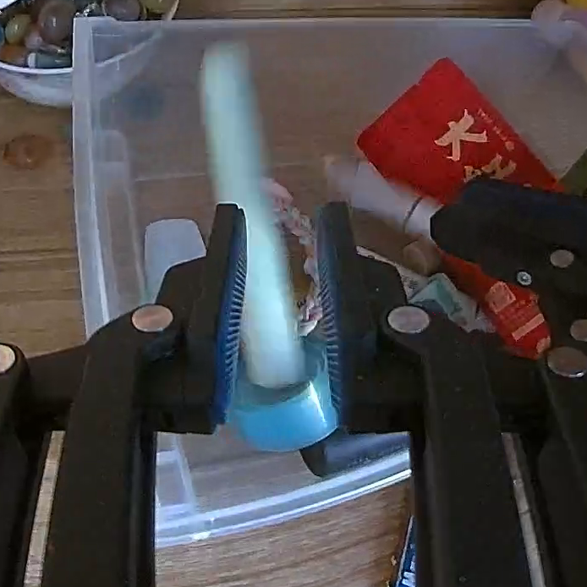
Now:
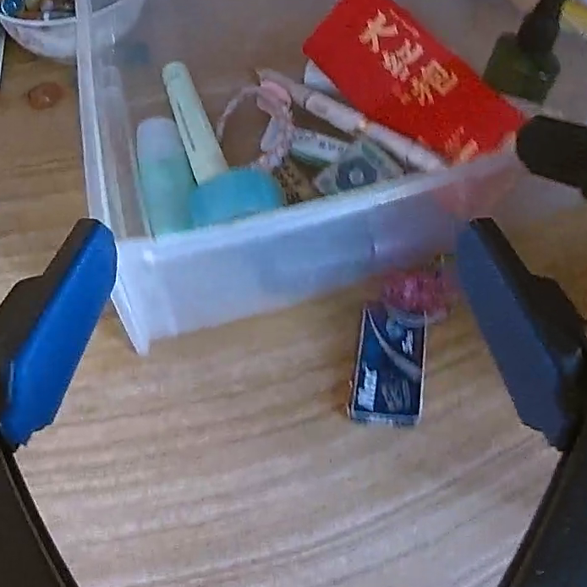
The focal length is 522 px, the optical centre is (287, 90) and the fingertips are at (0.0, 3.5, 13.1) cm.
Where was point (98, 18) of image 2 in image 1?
[102, 71]
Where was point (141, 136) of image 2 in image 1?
[152, 239]
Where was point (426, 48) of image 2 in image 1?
[519, 164]
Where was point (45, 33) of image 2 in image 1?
[29, 80]
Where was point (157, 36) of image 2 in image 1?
[176, 85]
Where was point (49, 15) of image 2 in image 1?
[36, 59]
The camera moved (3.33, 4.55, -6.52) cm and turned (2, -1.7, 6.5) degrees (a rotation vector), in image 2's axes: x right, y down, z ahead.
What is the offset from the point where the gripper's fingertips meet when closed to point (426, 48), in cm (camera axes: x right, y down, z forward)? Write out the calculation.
Same point in image 1: (519, 164)
Lens distortion: too large to triangulate
Depth by eye ~ 25.2 cm
Right of the camera ~ 6.9 cm
Down from the camera ~ -2.1 cm
Offset = (right, down, depth) - fingertips = (6.9, -2.1, 25.2) - (0.0, 3.5, 13.1) = (6.9, -5.6, 12.1) cm
Would closing now pinch that exact spot? no
